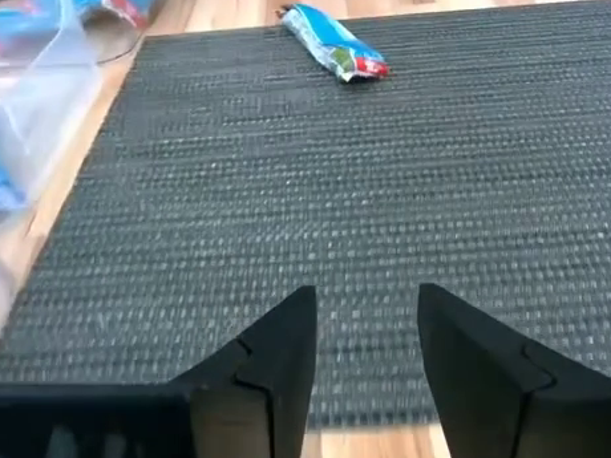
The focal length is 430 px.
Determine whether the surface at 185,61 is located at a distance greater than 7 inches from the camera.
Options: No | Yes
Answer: Yes
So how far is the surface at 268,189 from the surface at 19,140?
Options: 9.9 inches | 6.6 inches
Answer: 6.6 inches
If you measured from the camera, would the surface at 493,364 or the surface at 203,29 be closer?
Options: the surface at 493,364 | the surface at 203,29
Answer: the surface at 493,364
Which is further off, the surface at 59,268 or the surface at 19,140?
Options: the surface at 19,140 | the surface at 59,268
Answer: the surface at 19,140
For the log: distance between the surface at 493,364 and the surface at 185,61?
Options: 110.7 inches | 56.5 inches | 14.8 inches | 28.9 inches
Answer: 14.8 inches
